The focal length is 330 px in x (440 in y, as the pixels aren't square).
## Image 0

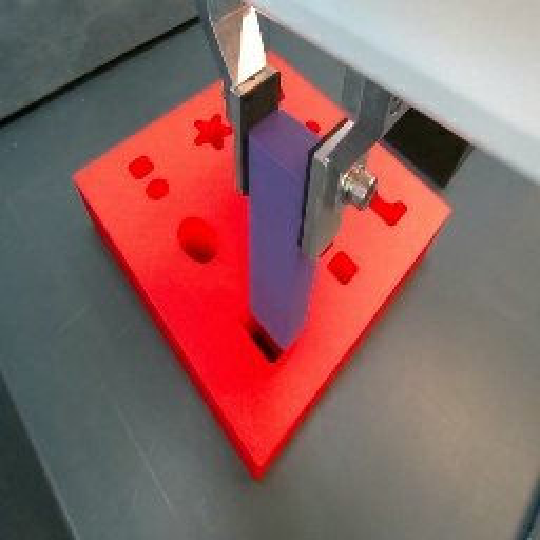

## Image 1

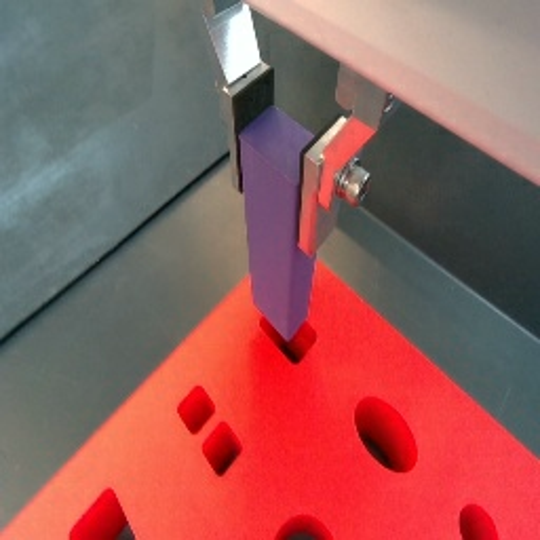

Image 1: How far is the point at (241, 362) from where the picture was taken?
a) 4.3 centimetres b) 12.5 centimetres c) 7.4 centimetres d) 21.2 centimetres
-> d) 21.2 centimetres
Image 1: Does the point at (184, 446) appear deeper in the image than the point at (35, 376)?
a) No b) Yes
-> a) No
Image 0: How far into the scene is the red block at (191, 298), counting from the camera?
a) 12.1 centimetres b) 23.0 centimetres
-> b) 23.0 centimetres
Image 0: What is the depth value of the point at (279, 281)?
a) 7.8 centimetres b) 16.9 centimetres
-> b) 16.9 centimetres
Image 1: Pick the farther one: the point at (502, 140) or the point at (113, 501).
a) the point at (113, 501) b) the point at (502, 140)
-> a) the point at (113, 501)
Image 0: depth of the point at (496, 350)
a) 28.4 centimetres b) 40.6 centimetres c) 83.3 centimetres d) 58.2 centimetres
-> a) 28.4 centimetres
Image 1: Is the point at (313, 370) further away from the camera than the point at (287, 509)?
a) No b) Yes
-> b) Yes
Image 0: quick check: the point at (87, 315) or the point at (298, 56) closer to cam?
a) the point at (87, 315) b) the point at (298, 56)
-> a) the point at (87, 315)
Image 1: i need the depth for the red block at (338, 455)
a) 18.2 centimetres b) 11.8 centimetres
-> a) 18.2 centimetres
